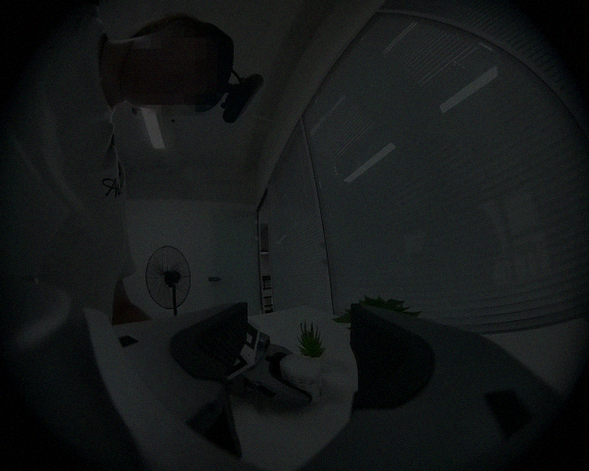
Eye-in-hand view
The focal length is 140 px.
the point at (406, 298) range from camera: 37.2 centimetres
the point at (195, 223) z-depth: 218.0 centimetres
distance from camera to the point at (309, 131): 94.6 centimetres
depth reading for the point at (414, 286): 35.2 centimetres
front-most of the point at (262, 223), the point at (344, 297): The point at (344, 297)
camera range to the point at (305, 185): 98.9 centimetres
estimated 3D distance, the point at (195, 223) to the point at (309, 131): 234.8 centimetres
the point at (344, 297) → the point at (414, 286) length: 35.0 centimetres
